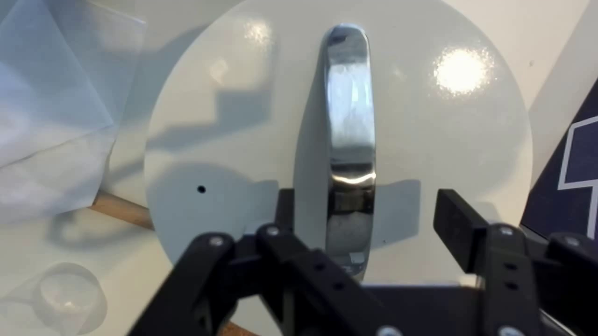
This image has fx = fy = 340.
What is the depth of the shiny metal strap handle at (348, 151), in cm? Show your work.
Physical size ≈ 1.9 cm
Opposite edges: (329, 151), (374, 151)
Size in pixels = 374 - 329 = 45 px
Distance from the camera = focal length * physical size / size in pixels = 340 * 1.9 / 45 = 14.4 cm
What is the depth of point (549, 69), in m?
0.287
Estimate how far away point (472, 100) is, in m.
0.171
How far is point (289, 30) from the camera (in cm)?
16.3
